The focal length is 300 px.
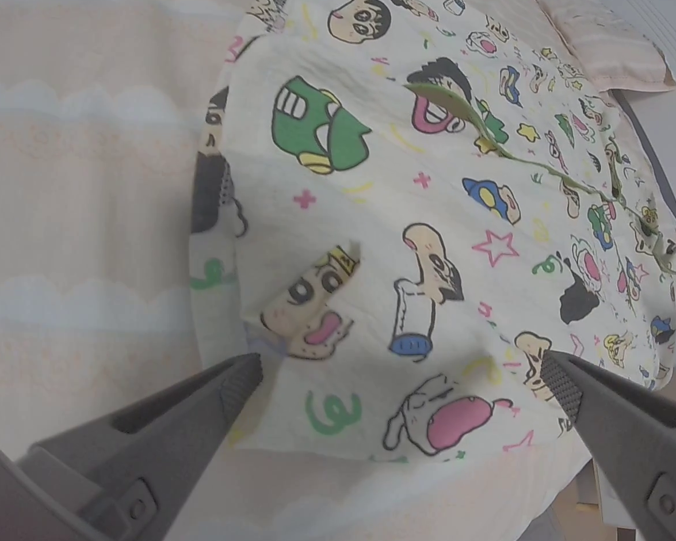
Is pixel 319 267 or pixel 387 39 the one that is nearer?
pixel 319 267

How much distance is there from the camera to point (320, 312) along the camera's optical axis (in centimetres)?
10.5

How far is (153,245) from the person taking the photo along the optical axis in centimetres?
9.7

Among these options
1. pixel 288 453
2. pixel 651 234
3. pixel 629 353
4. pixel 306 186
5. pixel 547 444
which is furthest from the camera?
pixel 651 234

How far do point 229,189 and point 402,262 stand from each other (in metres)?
0.074

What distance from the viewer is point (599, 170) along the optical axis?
0.272 meters

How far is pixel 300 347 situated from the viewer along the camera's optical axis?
10.3 centimetres

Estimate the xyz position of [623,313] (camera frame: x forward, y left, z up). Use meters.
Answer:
(0.214, -0.275, -0.058)

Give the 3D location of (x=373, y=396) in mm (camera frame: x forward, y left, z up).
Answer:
(107, -11, -46)

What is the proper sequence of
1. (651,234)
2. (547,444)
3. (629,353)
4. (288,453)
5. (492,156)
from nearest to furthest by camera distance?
(288,453), (547,444), (492,156), (629,353), (651,234)

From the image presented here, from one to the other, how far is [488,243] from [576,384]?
0.322 feet

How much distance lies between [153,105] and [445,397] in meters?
0.167

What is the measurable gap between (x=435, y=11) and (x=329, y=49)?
0.598 feet

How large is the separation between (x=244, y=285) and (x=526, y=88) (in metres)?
0.318

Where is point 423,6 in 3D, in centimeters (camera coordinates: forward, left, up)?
(20.3, -7.0, 24.6)

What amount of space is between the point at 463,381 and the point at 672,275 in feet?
1.315

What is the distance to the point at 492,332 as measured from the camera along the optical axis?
5.21 inches

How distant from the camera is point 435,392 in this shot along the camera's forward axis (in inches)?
4.50

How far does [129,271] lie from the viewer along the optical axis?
0.092 m

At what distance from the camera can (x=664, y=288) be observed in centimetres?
22.9

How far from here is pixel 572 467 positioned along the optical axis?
0.153 meters

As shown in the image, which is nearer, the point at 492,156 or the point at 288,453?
the point at 288,453
